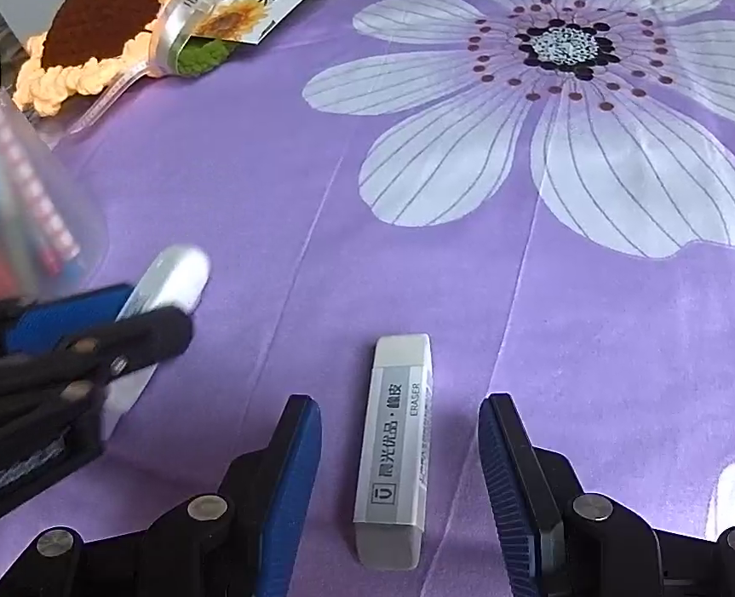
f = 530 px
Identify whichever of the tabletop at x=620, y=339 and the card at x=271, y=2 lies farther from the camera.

the card

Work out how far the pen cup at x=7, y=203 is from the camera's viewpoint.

185 mm

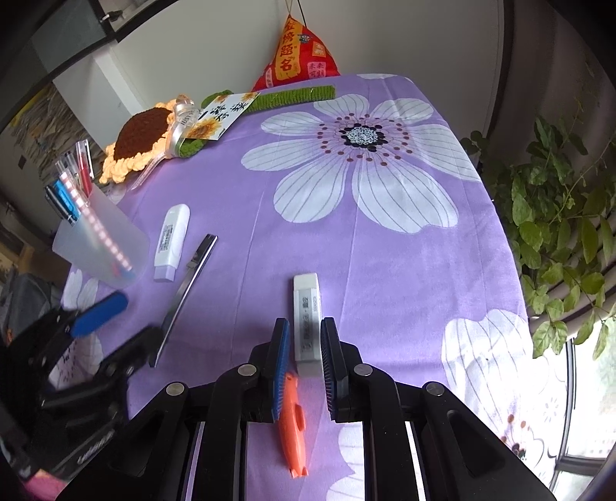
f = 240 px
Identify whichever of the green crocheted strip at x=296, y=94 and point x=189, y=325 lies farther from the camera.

the green crocheted strip at x=296, y=94

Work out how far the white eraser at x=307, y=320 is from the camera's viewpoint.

136 mm

